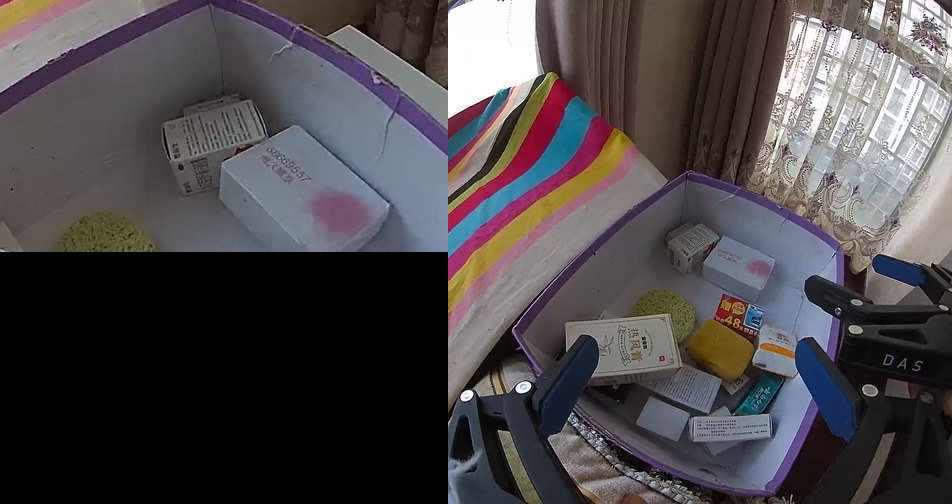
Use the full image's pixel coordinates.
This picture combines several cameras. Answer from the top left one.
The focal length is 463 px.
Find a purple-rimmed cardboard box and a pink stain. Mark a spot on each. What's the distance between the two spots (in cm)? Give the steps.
Purple-rimmed cardboard box: pixel (440, 148), depth ≈ 22.3 cm
Pink stain: pixel (347, 213), depth ≈ 27.5 cm
Offset in the image plane ≈ 5.7 cm
Depth offset = 27.5 − 22.3 = 5.2 cm
Distance = √(offset in the image plane² + depth offset²) = √(5.7² + 5.2²) = 7.7 cm
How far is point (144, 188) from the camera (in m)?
0.328
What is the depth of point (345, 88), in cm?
26.3
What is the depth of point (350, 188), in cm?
28.4
